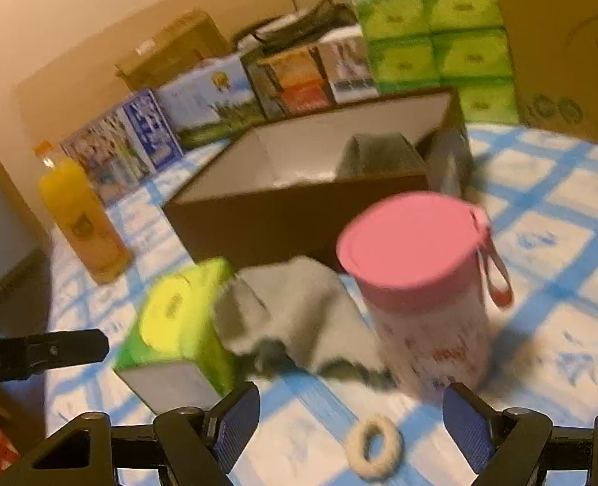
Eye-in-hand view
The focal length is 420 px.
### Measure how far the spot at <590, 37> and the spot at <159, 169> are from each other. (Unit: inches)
41 in.

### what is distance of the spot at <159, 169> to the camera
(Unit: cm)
113 cm.

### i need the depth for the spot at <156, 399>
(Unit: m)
0.38 m.

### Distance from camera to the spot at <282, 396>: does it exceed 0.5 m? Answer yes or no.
No.

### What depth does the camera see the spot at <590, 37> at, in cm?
41 cm.

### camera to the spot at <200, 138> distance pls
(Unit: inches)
45 in.

